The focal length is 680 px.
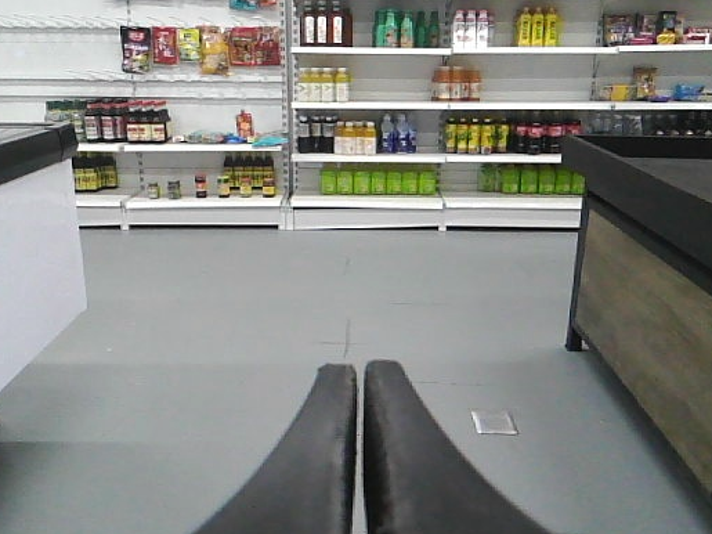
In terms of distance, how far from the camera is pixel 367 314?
273.1 cm

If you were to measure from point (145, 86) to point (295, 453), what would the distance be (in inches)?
168.65

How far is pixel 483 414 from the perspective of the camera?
79.65 inches

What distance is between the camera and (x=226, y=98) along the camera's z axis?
13.326 feet

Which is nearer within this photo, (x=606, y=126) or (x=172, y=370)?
(x=172, y=370)

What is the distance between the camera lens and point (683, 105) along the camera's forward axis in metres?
3.823

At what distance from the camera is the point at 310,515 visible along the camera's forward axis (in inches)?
2.89

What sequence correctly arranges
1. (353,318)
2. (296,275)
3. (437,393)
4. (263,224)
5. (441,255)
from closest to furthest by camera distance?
1. (437,393)
2. (353,318)
3. (296,275)
4. (441,255)
5. (263,224)

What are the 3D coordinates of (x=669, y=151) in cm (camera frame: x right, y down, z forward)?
(100.0, -37.0, 219.7)

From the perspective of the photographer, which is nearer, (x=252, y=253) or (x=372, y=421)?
(x=372, y=421)

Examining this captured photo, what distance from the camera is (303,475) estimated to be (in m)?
0.082

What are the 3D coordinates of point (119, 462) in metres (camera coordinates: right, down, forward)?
(-0.603, 0.498, 1.779)

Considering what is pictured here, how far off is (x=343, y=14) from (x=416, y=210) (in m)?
1.164

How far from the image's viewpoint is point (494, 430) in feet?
6.377

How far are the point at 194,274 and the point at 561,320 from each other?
1637 millimetres

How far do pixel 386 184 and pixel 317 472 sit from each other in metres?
3.986

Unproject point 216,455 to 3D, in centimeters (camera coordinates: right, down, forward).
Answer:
(-36.3, 49.0, 180.8)

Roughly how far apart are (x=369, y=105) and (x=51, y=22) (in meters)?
1.901

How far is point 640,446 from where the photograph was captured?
1.878 meters

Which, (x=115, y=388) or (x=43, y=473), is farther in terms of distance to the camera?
(x=115, y=388)

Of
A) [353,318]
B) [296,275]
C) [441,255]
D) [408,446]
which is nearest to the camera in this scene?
[408,446]

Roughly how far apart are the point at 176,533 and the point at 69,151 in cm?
97.3

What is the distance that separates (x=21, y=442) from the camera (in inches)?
73.76
